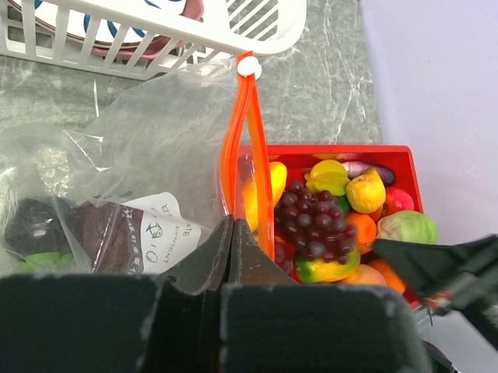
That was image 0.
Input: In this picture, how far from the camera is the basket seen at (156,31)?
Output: 0.248 meters
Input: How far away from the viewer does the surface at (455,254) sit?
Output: 0.314 meters
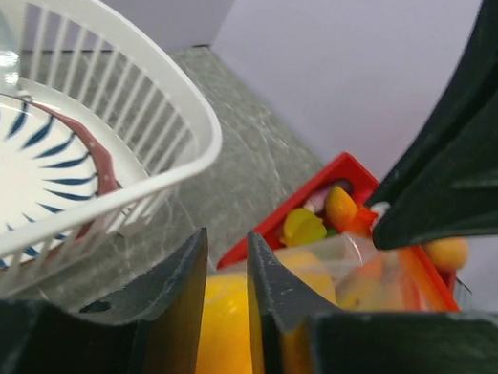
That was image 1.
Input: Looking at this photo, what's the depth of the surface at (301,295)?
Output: 0.084 meters
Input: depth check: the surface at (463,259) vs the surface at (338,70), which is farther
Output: the surface at (338,70)
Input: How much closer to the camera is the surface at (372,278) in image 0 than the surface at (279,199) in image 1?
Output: 0.173 meters
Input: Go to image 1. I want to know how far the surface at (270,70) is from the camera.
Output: 0.844 meters
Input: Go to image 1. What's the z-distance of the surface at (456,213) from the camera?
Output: 0.156 meters
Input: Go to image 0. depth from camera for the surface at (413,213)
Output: 0.508 meters
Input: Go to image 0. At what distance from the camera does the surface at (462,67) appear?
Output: 0.595 meters
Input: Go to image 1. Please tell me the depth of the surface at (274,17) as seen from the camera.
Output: 0.794 meters
